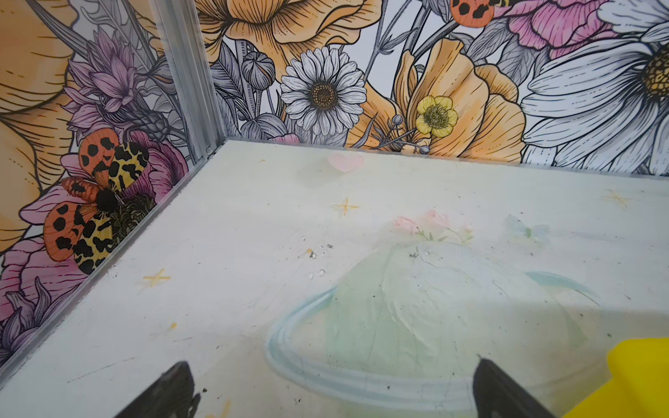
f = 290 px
- If I'm looking through this camera, how far away is the spot at [563, 56]?
- 359 mm
- I'd like the distance from the camera to the spot at [435, 134].
- 447 mm
- How far away from the viewer does the spot at [629, 58] sit?
- 347 mm
- Where along the depth axis is the spot at [306, 346], counting from the camera?
- 211 mm
- Between the spot at [385, 152] and the spot at [215, 355], what's closest to the camera?
- The spot at [215, 355]
